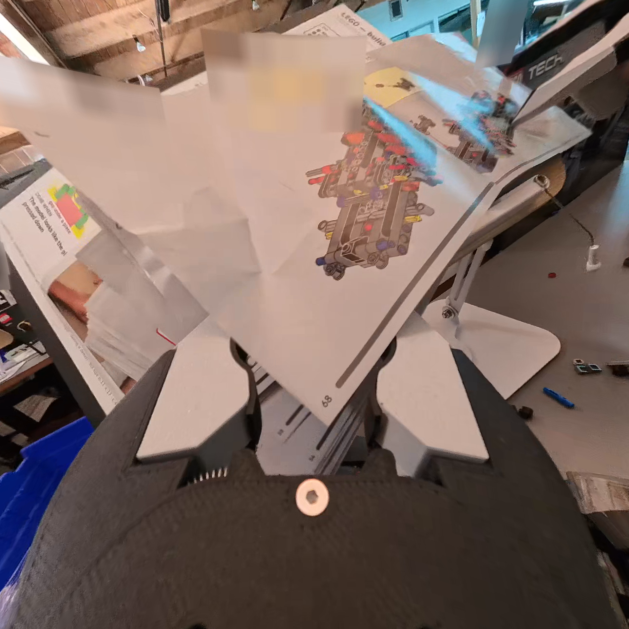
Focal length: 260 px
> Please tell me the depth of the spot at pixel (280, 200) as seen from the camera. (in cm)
12.0 cm
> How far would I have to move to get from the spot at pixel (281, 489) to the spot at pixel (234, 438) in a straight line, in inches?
0.9 in
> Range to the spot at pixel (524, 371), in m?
0.275 m
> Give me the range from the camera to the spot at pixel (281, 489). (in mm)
50 mm
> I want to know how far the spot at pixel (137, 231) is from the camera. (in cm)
8.4 cm
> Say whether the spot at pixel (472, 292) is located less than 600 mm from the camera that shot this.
yes
